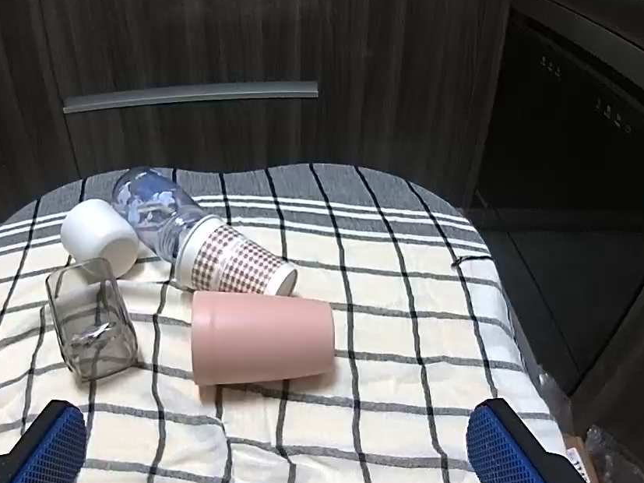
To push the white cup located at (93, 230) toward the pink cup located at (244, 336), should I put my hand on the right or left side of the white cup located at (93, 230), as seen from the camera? left
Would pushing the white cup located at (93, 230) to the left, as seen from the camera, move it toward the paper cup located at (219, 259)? no
